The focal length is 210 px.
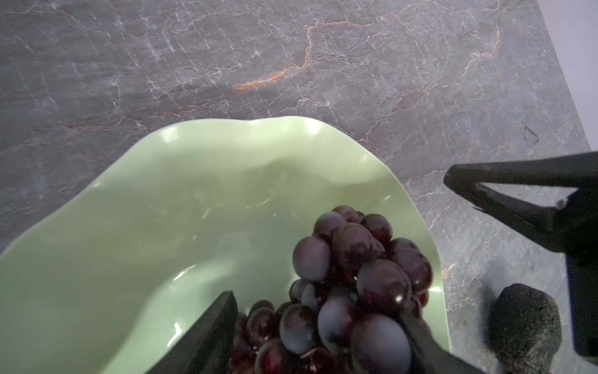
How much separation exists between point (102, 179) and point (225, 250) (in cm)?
8.2

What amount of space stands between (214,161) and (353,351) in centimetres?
10.1

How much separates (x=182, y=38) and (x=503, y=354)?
41.4 centimetres

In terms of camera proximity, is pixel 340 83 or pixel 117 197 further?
pixel 340 83

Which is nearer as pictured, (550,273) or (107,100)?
(107,100)

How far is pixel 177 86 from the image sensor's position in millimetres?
162

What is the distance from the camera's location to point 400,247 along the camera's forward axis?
0.099 m

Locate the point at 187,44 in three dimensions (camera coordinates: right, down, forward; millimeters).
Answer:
(-93, -106, 170)

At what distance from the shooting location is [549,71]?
42.9 centimetres

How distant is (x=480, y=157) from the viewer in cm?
29.1

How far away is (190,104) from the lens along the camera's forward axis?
0.537ft

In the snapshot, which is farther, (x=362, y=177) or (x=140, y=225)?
(x=362, y=177)

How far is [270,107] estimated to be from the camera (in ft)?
0.616

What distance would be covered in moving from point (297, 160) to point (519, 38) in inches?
21.86

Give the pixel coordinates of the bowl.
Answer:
(162,227)

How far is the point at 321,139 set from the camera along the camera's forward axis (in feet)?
0.433

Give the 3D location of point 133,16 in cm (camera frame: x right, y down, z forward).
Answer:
(-12.8, -11.9, 15.9)

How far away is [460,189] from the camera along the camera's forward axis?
12.1 cm
